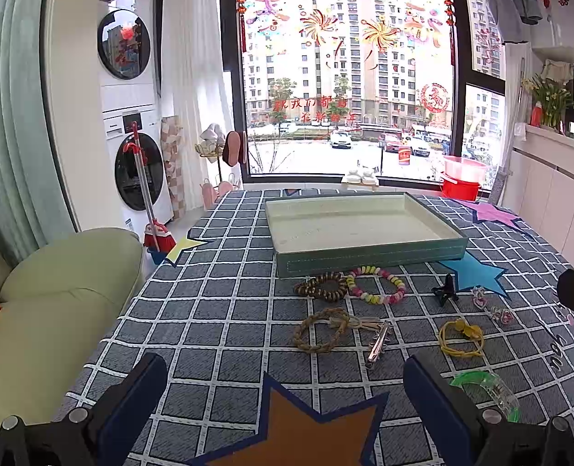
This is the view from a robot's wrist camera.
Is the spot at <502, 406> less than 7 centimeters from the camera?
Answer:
No.
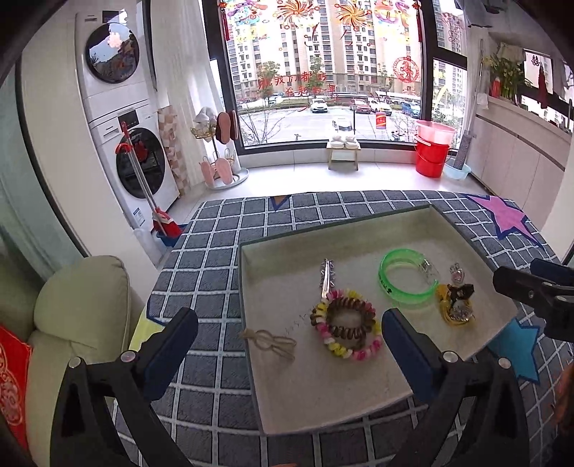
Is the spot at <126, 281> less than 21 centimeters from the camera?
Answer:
No.
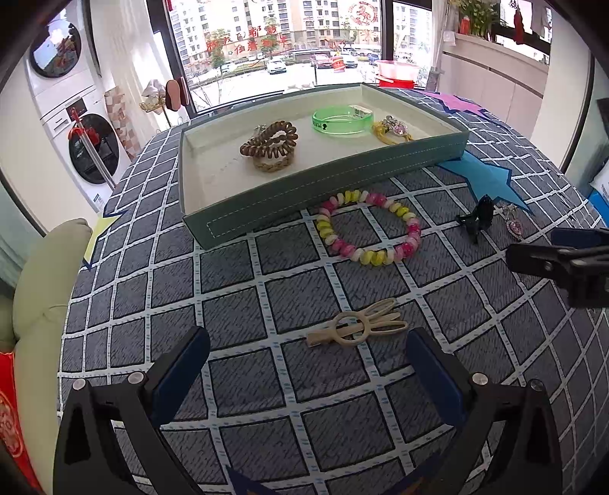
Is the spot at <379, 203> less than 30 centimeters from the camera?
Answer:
Yes.
